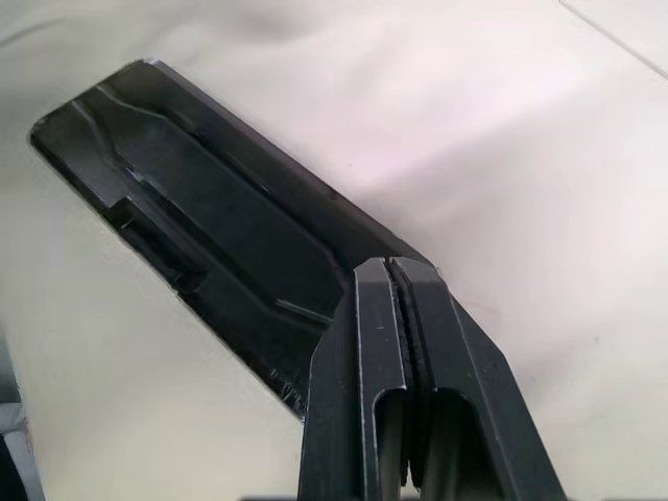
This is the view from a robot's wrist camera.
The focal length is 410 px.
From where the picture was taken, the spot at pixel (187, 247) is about 0.160 meters away.
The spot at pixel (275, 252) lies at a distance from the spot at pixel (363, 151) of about 0.095 meters.
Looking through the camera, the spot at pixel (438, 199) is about 0.207 meters away.
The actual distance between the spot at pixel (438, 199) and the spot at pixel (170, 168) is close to 0.128 meters.
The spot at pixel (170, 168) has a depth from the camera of 0.177 meters.
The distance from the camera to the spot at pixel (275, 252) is 0.153 meters.
